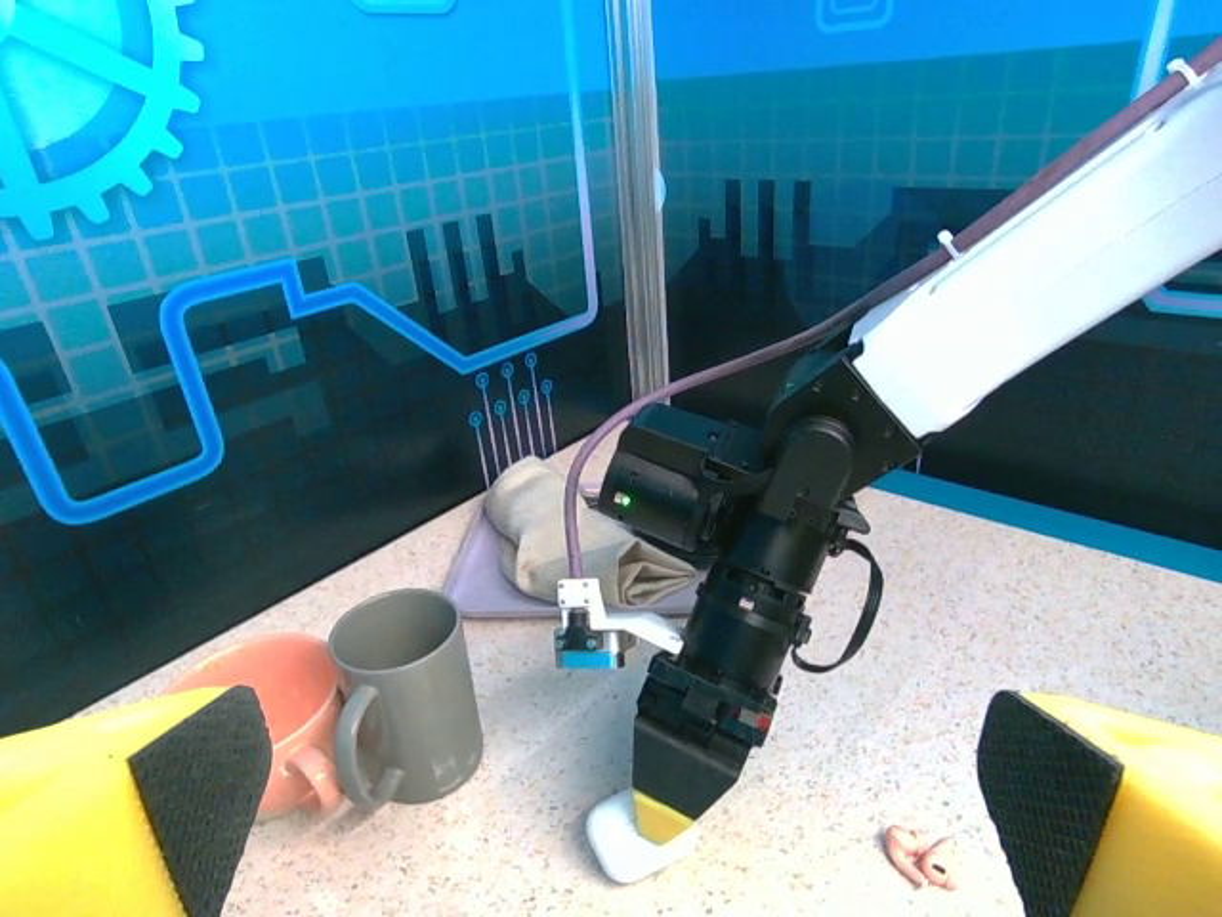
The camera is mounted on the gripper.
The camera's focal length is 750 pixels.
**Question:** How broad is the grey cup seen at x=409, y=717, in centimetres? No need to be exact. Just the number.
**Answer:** 8

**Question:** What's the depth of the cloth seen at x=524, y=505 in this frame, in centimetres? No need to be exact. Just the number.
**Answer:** 73

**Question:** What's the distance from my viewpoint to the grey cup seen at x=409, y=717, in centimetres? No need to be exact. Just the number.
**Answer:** 44

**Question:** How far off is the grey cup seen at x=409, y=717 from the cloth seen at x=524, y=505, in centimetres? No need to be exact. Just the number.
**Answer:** 31

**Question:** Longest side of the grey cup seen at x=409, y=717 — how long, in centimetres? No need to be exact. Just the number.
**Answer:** 13

